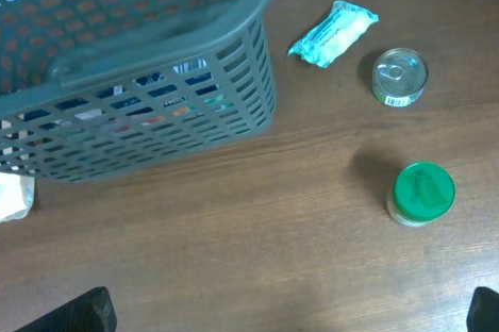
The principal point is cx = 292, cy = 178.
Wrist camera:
Taking the point where the gripper's fingers meet when closed as the origin, give the x, y, z location of the green-lidded jar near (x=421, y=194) in cm along the camera axes, x right, y down, z forward.
Answer: [14.5, -1.8, 29.0]
